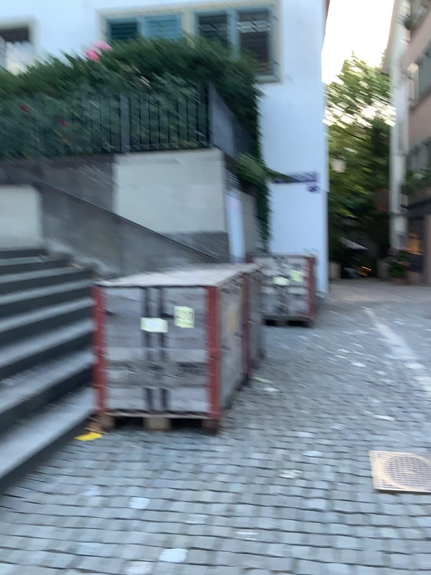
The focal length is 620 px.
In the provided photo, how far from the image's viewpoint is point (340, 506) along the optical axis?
283cm

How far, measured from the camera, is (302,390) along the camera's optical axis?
15.5 ft

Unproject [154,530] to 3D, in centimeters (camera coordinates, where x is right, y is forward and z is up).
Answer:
(-26, 262, -102)

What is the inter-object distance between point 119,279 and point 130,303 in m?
0.20

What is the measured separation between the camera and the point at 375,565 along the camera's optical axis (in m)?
2.37

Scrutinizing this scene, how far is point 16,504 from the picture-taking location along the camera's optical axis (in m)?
2.85

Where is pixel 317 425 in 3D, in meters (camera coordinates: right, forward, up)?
(0.65, 3.95, -0.87)

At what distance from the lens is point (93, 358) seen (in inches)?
155

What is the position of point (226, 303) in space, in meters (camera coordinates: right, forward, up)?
(0.07, 4.07, -0.10)

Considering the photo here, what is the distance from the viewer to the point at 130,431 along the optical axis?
3.89 m

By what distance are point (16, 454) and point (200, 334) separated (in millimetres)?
1250

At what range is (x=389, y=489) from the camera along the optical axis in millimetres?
2999

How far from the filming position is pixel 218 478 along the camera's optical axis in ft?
10.4

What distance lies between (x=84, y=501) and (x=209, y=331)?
1304 mm

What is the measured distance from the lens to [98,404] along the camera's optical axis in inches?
156
